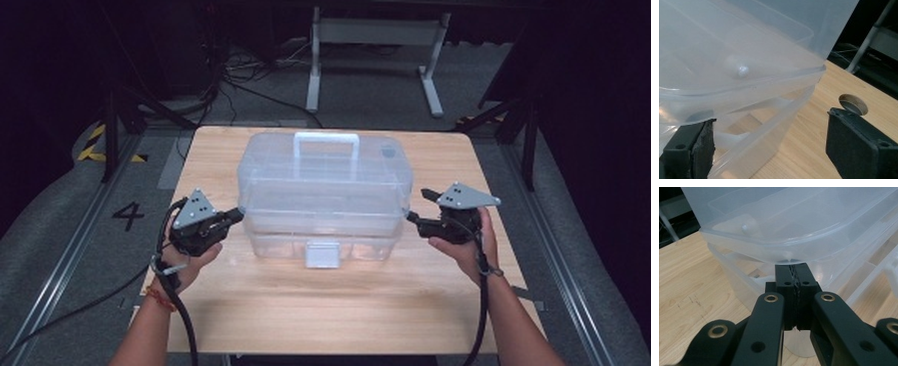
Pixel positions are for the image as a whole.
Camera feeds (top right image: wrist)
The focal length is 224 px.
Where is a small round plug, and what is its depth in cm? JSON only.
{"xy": [853, 104], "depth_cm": 37.0}
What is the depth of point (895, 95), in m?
1.560
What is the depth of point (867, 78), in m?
1.651
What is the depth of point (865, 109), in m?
0.361
